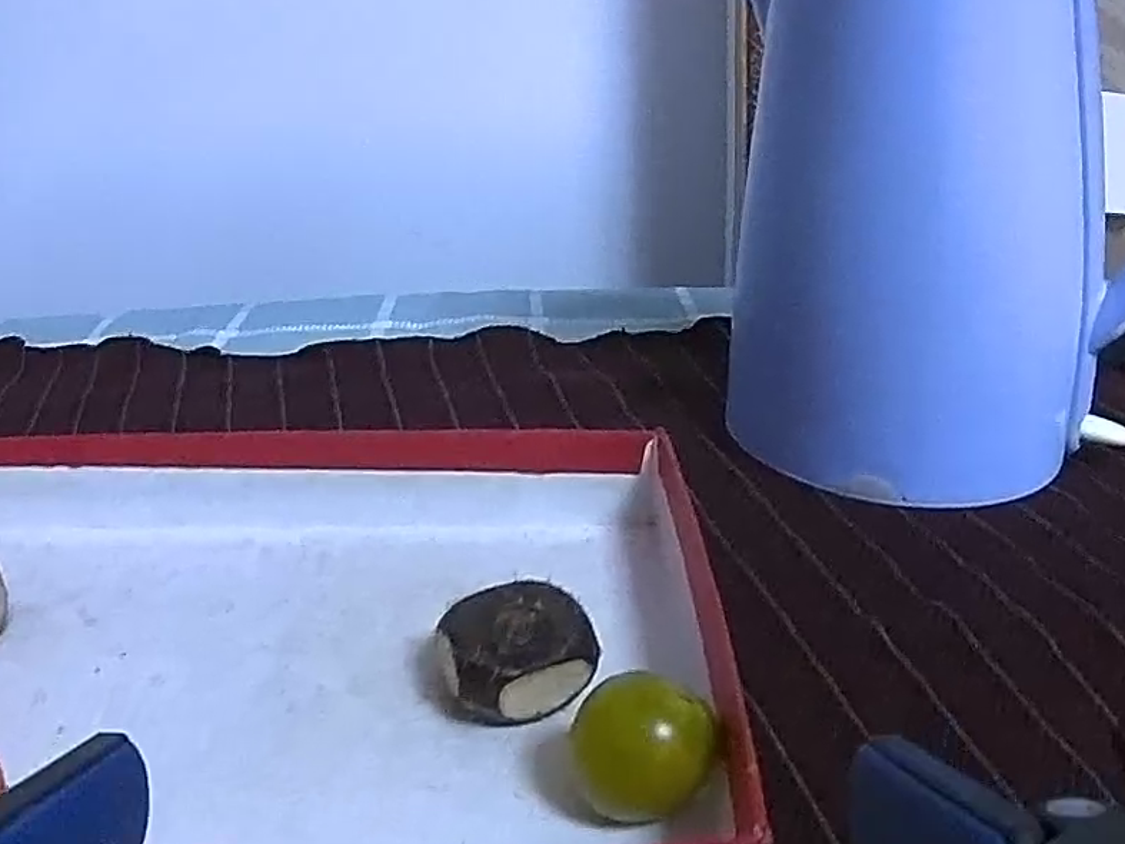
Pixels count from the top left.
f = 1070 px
Can you estimate how wide the green fruit at (643, 746) actually is?
(A) 5.8 centimetres
(B) 3.3 centimetres
(C) 10.1 centimetres
(D) 17.7 centimetres
-> (B) 3.3 centimetres
Identify the one closer to the camera: the green fruit at (643, 746) or the blue kettle at (922, 206).
(A) the blue kettle
(B) the green fruit
-> (B) the green fruit
